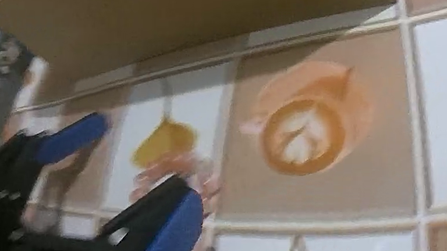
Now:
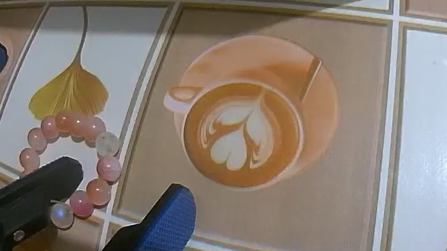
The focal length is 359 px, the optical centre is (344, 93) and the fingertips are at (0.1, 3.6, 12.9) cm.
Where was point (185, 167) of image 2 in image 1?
[264, 170]
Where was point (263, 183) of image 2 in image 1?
[326, 167]
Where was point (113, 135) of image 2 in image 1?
[207, 162]
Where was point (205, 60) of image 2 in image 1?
[267, 91]
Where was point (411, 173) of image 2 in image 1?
[439, 130]
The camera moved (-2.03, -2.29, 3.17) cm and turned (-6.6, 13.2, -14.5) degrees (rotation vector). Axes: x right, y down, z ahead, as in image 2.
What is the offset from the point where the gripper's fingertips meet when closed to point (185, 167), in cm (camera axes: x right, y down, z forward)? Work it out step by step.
In image 1: (264, 170)
Lens distortion: large, but it has little effect on this depth
With the camera's turn undone = (264, 170) rotated by (6.6, -13.2, 14.5) degrees = (160, 98)
Shift in y = 98 - 167 = -69 px
Pixels from centre = 98 - 93 = 5 px
Depth = (focal length * move down - pixels from centre * move ahead) / shift = (359 * (-2.29) - 5 * 3.17) / (-69) = (-822.11 - 15.85) / (-69) = -837.96 / (-69) = 12.1 cm
Right of the camera: about -5.9 cm
Down from the camera: about 2.7 cm
Offset = (right, down, depth) - fingertips = (-5.9, 2.7, 12.1) - (0.1, 3.6, 12.9) = (-6.0, -0.9, -0.8) cm
Would the fingertips close on that exact spot? no
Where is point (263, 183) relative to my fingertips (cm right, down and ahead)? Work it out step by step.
In image 1: (326, 167)
Lens distortion: small
With the camera's turn undone = (326, 167) rotated by (6.6, -13.2, 14.5) degrees = (229, 110)
Shift in y = 110 - 183 = -73 px
Pixels from centre = 110 - 93 = 17 px
Depth = (focal length * move down - pixels from centre * move ahead) / shift = (359 * (-2.29) - 17 * 3.17) / (-73) = (-822.11 - 53.89) / (-73) = -876 / (-73) = 12.0 cm
Right of the camera = (x - centre x) * depth / focal length = (263 - 344) * 12.0 / 359 = -2.7 cm
Down from the camera = (y - centre y) * depth / focal length = (183 - 93) * 12.0 / 359 = 3.0 cm
Offset = (right, down, depth) - fingertips = (-2.7, 3.0, 12.0) - (0.1, 3.6, 12.9) = (-2.8, -0.6, -0.9) cm
Would the fingertips close on that exact spot? maybe
